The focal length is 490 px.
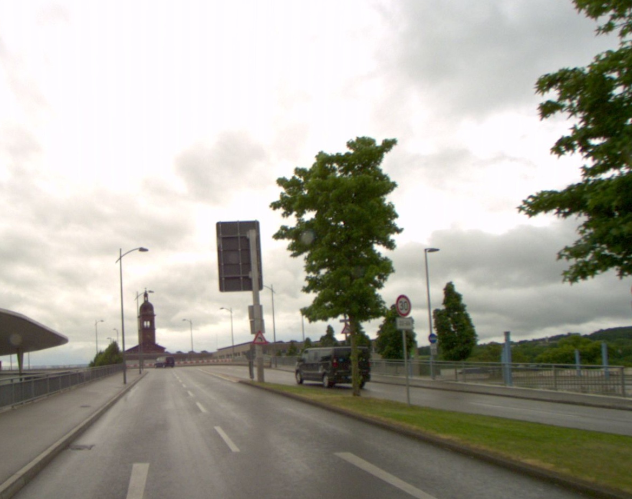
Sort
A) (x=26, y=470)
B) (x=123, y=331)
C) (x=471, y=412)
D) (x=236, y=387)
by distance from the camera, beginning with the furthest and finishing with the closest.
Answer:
(x=123, y=331) > (x=236, y=387) > (x=471, y=412) > (x=26, y=470)

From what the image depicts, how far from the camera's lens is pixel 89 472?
20.9ft

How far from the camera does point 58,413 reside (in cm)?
1277

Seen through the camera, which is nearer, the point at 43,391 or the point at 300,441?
the point at 300,441

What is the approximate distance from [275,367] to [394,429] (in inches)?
1590

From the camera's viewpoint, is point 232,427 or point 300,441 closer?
point 300,441

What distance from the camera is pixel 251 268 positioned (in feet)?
86.6

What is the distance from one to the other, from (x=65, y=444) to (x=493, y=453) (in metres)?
7.22

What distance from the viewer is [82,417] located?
474 inches

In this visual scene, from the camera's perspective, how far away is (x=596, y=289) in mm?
7750

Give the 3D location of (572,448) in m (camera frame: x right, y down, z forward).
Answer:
(3.89, 3.19, 8.78)

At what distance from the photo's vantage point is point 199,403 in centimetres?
1622

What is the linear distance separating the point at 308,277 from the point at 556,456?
380 inches

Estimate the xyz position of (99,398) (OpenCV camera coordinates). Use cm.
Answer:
(-849, 568, 1772)

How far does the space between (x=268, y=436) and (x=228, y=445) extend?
118 centimetres

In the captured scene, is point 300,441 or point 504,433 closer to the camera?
point 300,441

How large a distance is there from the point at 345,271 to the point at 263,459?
8475 mm

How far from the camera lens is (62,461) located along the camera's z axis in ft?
23.2

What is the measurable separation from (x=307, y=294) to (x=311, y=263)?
3.17 feet

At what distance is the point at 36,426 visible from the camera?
10120mm

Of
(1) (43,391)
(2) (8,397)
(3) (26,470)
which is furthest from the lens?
(1) (43,391)

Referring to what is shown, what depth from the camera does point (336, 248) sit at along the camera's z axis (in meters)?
15.8

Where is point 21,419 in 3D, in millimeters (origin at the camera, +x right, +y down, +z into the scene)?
(-7947, 4415, 11476)
